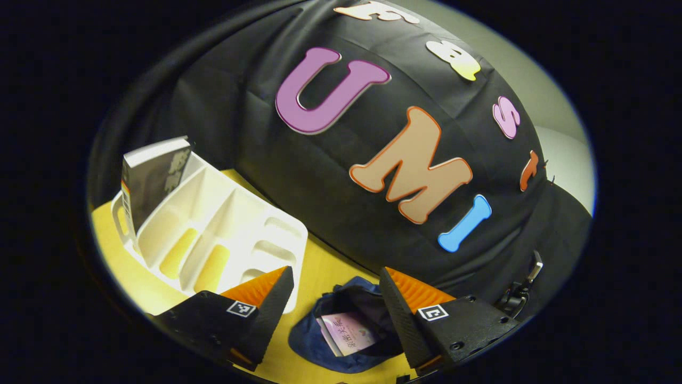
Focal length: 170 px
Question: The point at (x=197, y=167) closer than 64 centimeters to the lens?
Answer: Yes

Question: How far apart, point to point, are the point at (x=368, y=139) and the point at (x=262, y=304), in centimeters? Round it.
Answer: 46 centimeters

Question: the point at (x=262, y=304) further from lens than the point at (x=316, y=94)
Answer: No

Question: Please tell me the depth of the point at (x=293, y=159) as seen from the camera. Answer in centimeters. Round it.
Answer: Roughly 52 centimeters.

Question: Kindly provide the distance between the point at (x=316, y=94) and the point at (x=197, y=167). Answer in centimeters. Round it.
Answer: Just about 38 centimeters.

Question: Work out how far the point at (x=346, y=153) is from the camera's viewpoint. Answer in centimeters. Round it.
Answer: 47 centimeters from the camera.

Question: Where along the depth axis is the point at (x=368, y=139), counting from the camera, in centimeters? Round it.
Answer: 44 centimeters.

